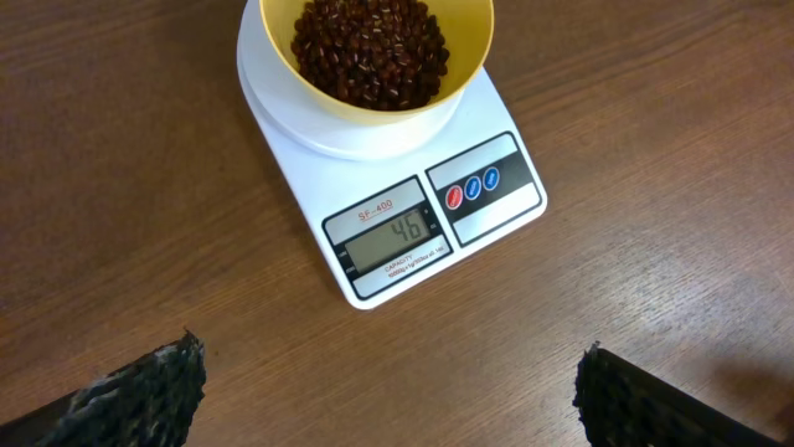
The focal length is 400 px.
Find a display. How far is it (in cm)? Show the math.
Position in the image: (403, 231)
Endpoints: (351, 258), (424, 221)
Size in pixels = sqrt((424 - 351)**2 + (258 - 221)**2) = 82 px
True size ~ 5.2 cm
Distance from the camera = focal length * true size / size in pixels = 400 * 5.2 / 82 = 25.4 cm
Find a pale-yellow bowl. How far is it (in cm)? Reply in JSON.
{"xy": [464, 63], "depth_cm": 22.8}
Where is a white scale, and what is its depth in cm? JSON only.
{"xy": [417, 188], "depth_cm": 25.7}
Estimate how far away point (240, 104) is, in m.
0.269
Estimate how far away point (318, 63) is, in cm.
23.0
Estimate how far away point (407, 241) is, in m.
0.255
